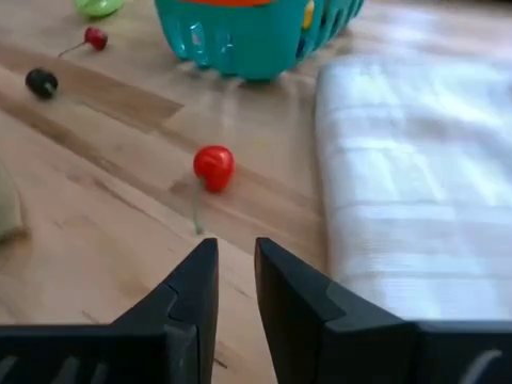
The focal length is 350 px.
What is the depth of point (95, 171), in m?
0.230
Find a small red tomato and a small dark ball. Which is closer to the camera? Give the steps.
Small red tomato: pixel (214, 159), depth ≈ 20.0 cm
Small dark ball: pixel (42, 80), depth ≈ 28.6 cm
Comparison: 20.0 < 28.6
Closer to the camera: small red tomato
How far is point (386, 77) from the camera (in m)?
0.241
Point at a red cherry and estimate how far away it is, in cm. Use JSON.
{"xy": [93, 35], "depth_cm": 34.6}
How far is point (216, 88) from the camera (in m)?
0.291
